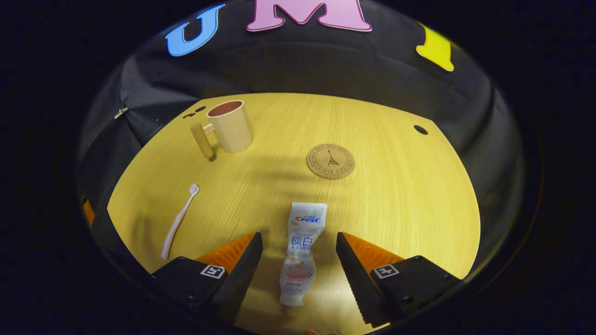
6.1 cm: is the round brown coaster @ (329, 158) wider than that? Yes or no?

Yes.

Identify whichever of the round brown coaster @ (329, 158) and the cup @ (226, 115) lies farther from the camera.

round brown coaster

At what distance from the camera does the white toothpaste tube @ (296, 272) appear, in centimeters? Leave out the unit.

12.3

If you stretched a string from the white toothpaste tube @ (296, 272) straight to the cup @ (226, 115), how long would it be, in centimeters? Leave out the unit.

27.4

